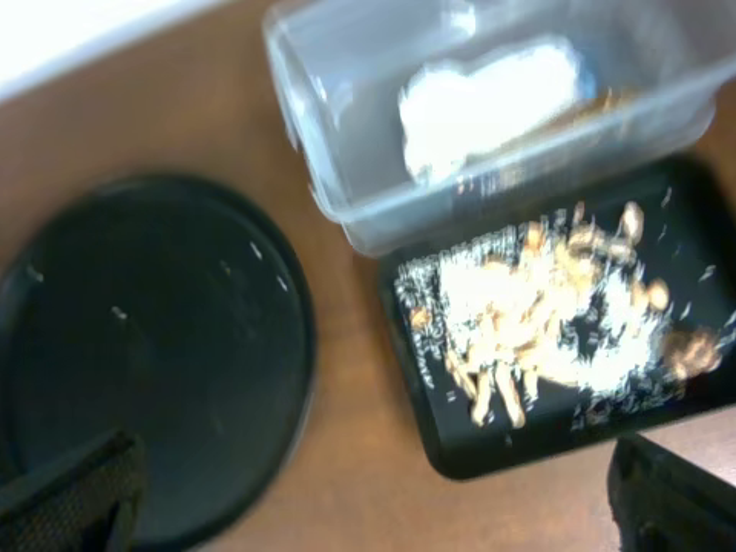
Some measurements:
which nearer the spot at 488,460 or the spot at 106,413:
The spot at 488,460.
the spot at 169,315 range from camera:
18.9 inches.
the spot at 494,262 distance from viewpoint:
16.6 inches.
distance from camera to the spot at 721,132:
16.1 inches.
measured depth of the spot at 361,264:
17.8 inches.
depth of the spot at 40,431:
19.1 inches.
